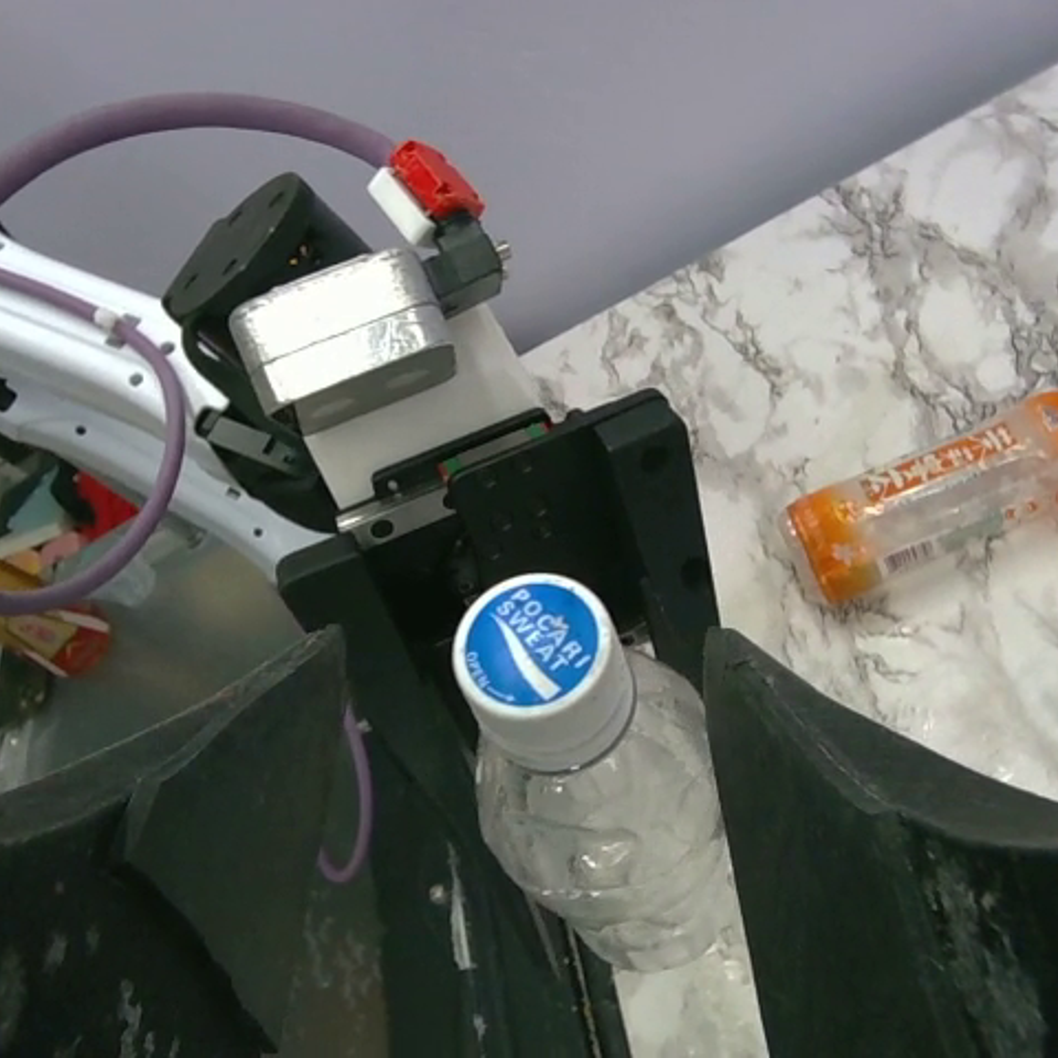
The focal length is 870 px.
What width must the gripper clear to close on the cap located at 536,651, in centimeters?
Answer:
2.8 centimeters.
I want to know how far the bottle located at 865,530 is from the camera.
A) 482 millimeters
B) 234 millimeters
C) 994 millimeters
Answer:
A
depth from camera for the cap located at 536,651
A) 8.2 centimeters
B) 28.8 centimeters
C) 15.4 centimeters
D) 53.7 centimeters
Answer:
C
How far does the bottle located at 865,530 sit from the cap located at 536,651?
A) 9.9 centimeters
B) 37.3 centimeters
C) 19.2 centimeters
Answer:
B
